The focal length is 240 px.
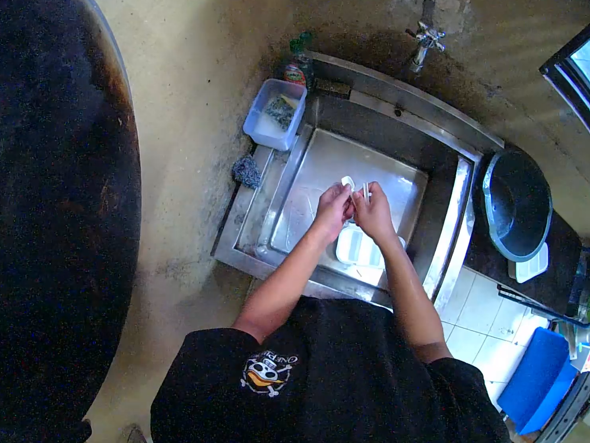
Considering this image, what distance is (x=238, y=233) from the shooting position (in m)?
0.64

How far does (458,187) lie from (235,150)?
2.128 feet

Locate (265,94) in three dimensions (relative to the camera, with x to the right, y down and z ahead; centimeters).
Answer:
(-7.7, -33.1, 57.0)

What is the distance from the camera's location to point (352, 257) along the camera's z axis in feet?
2.74

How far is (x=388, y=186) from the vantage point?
844 millimetres

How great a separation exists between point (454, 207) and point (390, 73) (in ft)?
1.39

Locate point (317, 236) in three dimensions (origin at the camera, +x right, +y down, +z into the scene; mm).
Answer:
(44, 28, 469)

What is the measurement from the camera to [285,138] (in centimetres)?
59.5

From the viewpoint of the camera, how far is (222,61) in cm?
35.0

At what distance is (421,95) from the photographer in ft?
1.80

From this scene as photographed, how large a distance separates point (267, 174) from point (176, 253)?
31.8 cm

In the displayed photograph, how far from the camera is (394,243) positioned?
42.2 centimetres

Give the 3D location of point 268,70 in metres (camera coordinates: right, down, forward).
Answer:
(-0.066, -0.387, 0.538)

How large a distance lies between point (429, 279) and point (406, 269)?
28.8 centimetres

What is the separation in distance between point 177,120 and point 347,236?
646 mm

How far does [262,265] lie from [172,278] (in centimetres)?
22.9

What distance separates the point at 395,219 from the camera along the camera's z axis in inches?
33.04

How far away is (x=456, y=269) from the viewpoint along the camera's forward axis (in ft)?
1.92
